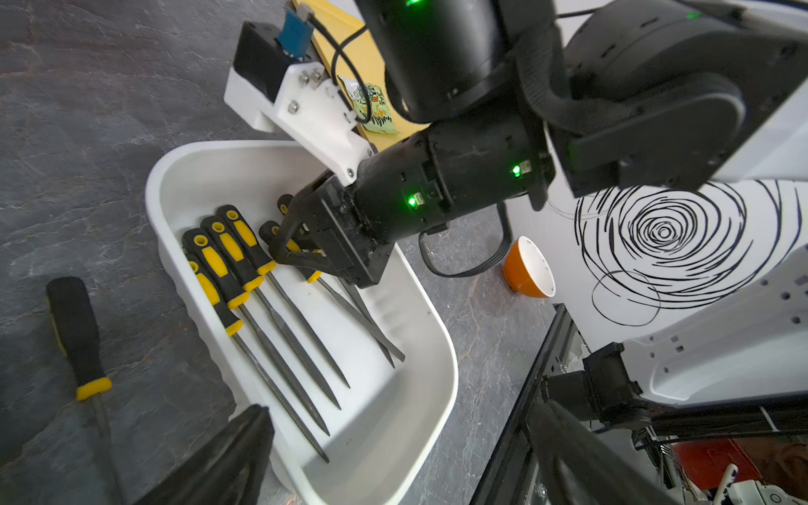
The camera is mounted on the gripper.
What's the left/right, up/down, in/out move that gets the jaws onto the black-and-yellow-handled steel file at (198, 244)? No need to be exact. Left 6in, up 0in, forward 5in.
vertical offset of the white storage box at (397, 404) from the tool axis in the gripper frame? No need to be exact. Down 6in.
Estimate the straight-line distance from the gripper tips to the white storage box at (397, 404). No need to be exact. 7in.
